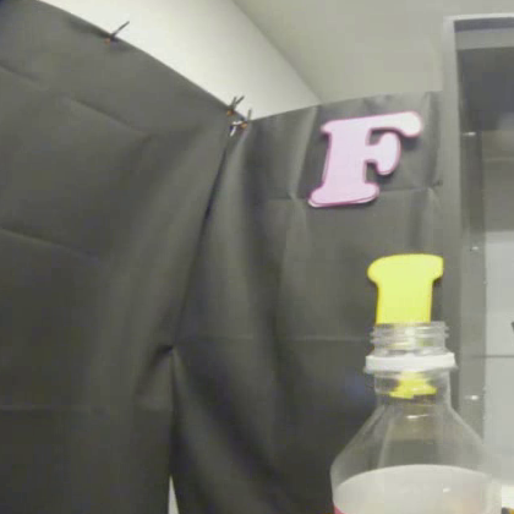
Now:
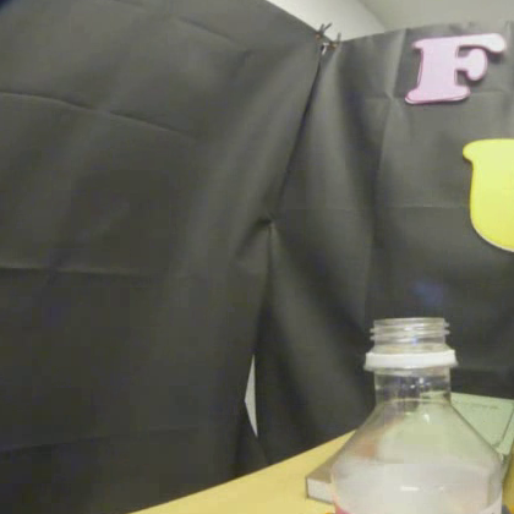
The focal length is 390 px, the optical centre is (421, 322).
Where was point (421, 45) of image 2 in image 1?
[330, 129]
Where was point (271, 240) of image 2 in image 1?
[174, 369]
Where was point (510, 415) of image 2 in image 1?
out of view
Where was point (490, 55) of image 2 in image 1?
[403, 141]
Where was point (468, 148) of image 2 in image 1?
[373, 267]
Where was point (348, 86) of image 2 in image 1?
[252, 182]
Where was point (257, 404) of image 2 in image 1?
out of view
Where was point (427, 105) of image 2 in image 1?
[332, 209]
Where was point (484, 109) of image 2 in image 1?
[393, 213]
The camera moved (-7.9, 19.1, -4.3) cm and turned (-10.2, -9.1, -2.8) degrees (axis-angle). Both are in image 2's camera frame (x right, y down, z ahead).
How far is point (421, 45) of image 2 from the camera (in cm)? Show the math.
Match in image 1: (330, 129)
Lens distortion: too large to triangulate
Depth ≈ 96.3 cm
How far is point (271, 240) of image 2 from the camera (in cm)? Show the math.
Match in image 1: (174, 369)
Lens distortion: too large to triangulate
Depth ≈ 98.4 cm
